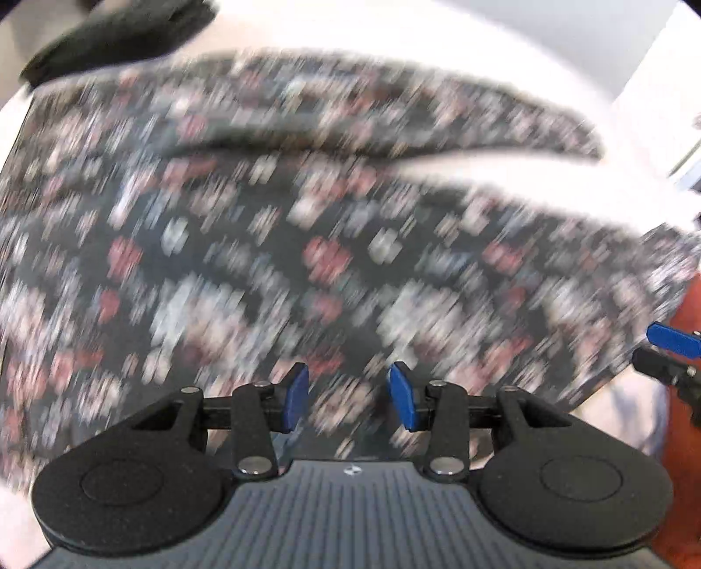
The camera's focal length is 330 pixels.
What's the distance from my viewpoint to the spot at (220, 409)?
Approx. 86 millimetres.

What's the distance from my viewpoint to the spot at (493, 478)?
Approx. 51 millimetres.

What's the distance from my viewpoint to the spot at (117, 414)?
Approx. 144 millimetres.

What's the distance from my viewpoint to the spot at (88, 334)?
Approx. 157 millimetres.

What's the distance from my viewpoint to the spot at (195, 219)?
Approx. 207 millimetres.

What's the distance from my viewpoint to the spot at (175, 297)?
Approx. 182 millimetres.

From where this photo was taken, how far away is the spot at (378, 33)?
Approx. 447 millimetres.

Measure how far the spot at (493, 478) and the spot at (117, 414) are from each other.
Approx. 197 millimetres.

